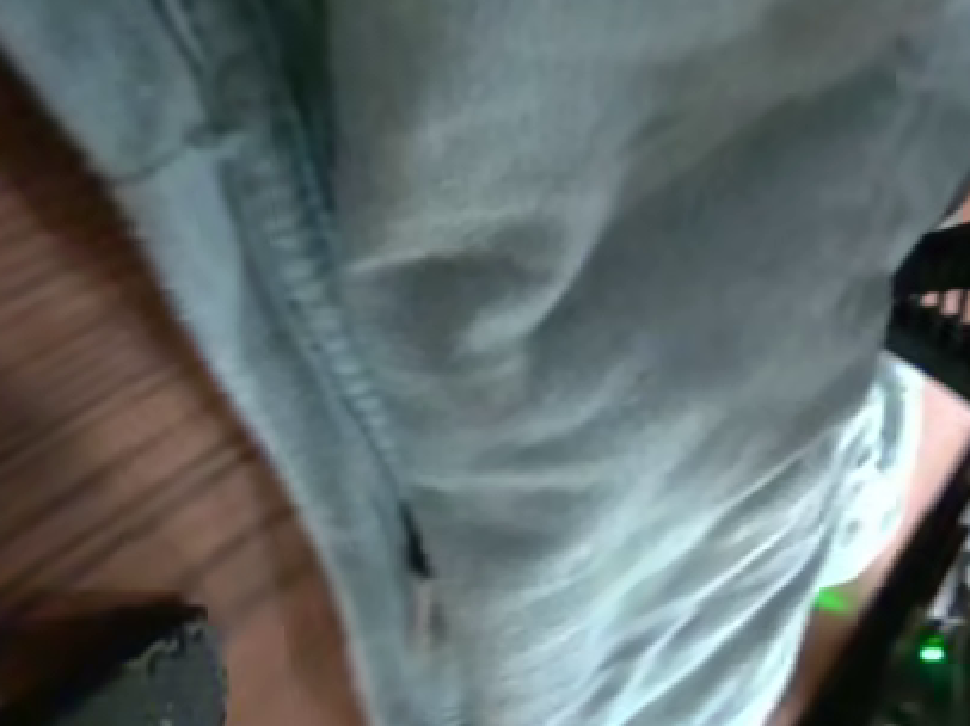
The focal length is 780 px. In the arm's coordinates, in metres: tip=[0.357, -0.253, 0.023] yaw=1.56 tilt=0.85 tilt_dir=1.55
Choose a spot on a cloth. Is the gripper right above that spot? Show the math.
Cloth: pixel (533, 177)
Where the gripper would land: (491, 578)
Gap right in the image: about 0.010 m
Gap up in the image: about 0.052 m
Image right, in the arm's axes = (cos(yaw), sin(yaw)) = (cos(1.56), sin(1.56)) = (0.011, 1.000)
Image up, in the arm's axes = (-sin(yaw), cos(yaw)) = (-1.000, 0.011)
Move = gap right * image right + gap up * image up = 0.010 * (0.011, 1.000) + 0.052 * (-1.000, 0.011) = (-0.052, 0.011) m
Goal = tip + move = (0.357, -0.253) + (-0.052, 0.011) = (0.305, -0.242) m
Length of the move = sqrt((-0.052)^2 + 0.011^2) = 0.053 m
Lined up (within 0.02 m)? 0.053 >= 0.02, so no
